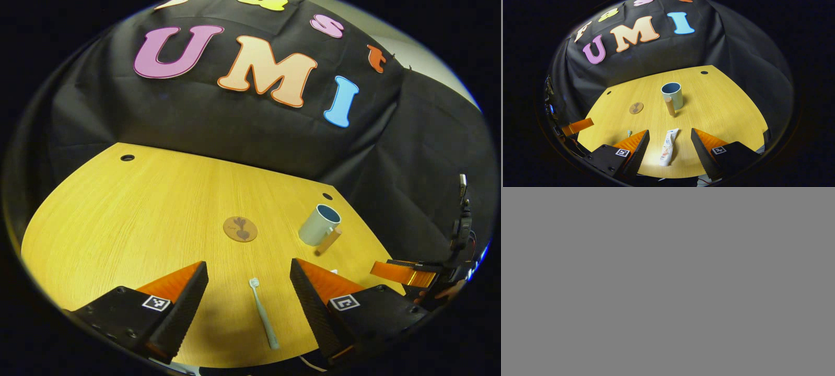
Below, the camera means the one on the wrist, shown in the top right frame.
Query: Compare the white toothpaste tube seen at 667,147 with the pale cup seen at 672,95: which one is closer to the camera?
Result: the white toothpaste tube
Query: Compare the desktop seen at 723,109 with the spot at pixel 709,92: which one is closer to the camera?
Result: the desktop seen at 723,109
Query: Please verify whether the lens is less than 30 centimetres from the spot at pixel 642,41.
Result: no
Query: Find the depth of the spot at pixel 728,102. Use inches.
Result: 11.6 inches
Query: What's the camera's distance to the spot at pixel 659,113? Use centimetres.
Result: 34.1 centimetres
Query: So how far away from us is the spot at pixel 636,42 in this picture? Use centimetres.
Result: 48.1 centimetres
